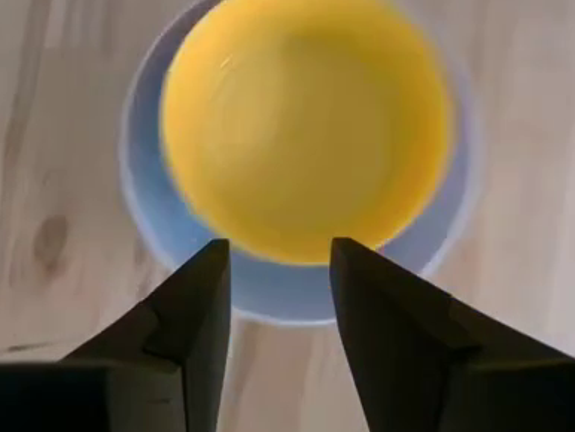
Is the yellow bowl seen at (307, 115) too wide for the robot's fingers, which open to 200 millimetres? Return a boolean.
false

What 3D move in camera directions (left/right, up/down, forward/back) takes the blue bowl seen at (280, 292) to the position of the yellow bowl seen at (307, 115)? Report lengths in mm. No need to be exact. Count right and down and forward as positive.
[14, -81, 16]

